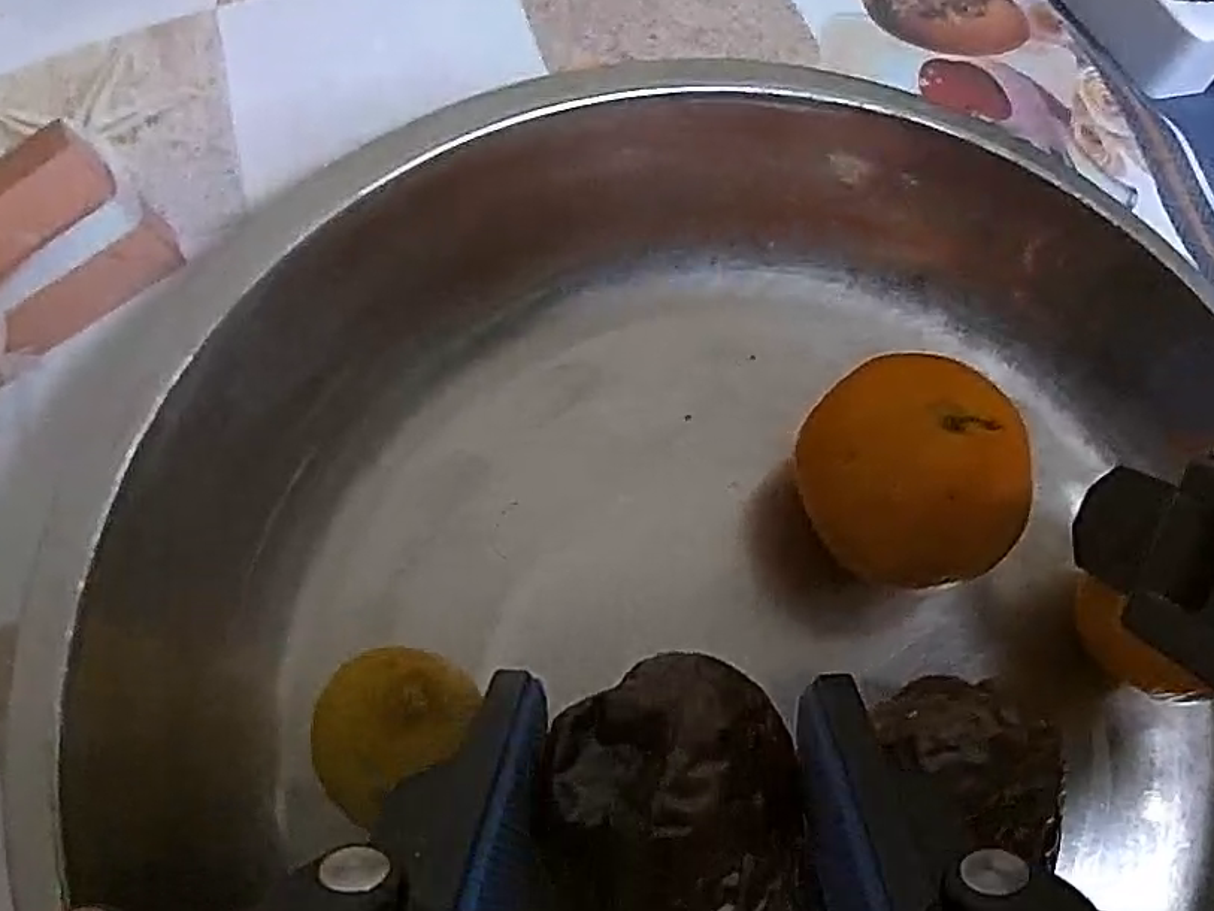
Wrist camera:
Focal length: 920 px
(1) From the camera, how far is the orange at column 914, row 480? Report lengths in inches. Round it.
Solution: The orange at column 914, row 480 sits about 5 in away.
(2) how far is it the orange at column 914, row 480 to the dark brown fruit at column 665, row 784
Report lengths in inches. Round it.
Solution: Roughly 2 in.
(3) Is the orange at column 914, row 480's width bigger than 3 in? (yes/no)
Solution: no
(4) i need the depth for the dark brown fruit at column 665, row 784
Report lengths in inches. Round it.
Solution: Around 4 in.
